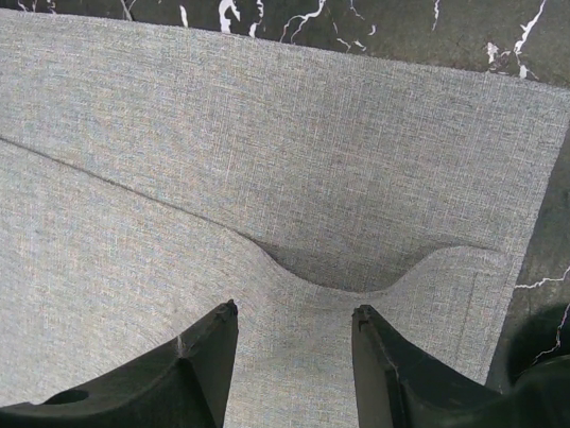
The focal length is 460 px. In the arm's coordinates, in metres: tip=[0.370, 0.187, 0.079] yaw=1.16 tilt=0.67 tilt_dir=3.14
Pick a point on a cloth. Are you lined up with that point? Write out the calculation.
Cloth: at (127, 172)
Spot straight below the gripper: (337, 263)
Gap right in the picture ~ -0.106 m
Gap up in the picture ~ 0.038 m
Picture right, in the arm's axes = (cos(yaw), sin(yaw)) = (cos(1.16), sin(1.16)) = (0.399, 0.917)
Picture up, in the arm's axes = (-sin(yaw), cos(yaw)) = (-0.917, 0.399)
Move = gap right * picture right + gap up * picture up = -0.106 * (0.399, 0.917) + 0.038 * (-0.917, 0.399) = (-0.077, -0.082) m
Goal = tip + move = (0.370, 0.187) + (-0.077, -0.082) = (0.293, 0.105) m
Length of the move = sqrt((-0.077)**2 + (-0.082)**2) = 0.112 m
Lined up (within 0.02 m)? 0.112 >= 0.02, so no
